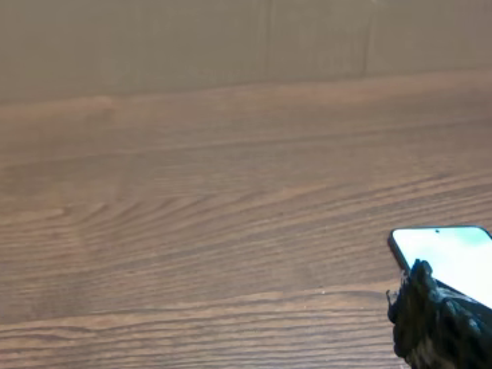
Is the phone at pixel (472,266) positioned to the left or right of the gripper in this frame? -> Right, that's it.
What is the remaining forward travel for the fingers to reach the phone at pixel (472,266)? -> About 16.6 centimeters, forward only.
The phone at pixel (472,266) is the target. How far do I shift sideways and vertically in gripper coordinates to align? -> It's 19.5 centimeters to the right and 14.3 centimeters down in the gripper's frame.
